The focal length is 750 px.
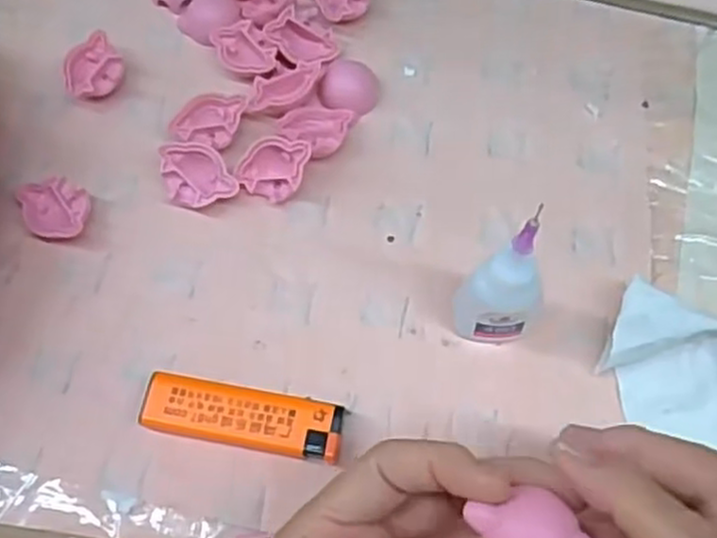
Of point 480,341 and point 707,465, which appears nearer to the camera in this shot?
point 707,465

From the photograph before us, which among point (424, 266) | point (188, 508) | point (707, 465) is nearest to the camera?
point (707, 465)

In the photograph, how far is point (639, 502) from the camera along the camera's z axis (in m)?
0.21

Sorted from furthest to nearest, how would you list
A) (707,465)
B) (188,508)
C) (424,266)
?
(424,266) → (188,508) → (707,465)

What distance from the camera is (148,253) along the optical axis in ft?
1.12

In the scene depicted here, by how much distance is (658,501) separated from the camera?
0.21m

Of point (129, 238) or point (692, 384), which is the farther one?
point (129, 238)

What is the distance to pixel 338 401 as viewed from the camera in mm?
313

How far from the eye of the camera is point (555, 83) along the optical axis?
37.3 cm

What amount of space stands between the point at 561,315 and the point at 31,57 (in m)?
0.29

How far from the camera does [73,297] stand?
33.6 centimetres

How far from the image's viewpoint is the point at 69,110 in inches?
14.82

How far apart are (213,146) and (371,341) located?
0.382 ft

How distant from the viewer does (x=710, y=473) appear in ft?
0.70

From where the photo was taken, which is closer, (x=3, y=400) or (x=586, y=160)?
(x=3, y=400)

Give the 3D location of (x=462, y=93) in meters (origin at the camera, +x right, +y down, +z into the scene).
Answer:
(0.051, -0.086, 0.372)

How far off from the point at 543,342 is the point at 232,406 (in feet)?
0.44

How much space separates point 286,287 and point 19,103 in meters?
0.17

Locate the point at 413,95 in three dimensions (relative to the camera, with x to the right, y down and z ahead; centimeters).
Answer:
(2.7, -8.5, 37.2)

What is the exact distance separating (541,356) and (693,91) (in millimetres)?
158

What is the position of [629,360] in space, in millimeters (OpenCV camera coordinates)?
(111, 37, 308)

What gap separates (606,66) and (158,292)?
9.57 inches

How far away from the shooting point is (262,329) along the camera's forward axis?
12.92 inches
